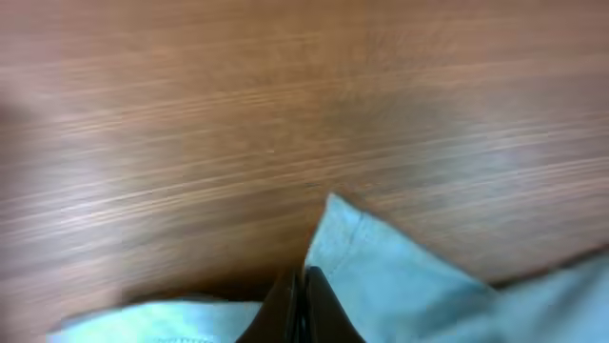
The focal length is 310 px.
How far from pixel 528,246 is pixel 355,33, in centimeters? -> 15.4 cm
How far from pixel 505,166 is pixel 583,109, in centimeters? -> 6.5 cm
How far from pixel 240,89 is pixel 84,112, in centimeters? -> 7.0 cm
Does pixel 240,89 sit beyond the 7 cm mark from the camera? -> Yep
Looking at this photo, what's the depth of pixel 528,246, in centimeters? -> 17.5 cm
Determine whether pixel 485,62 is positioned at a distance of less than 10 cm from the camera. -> Nope
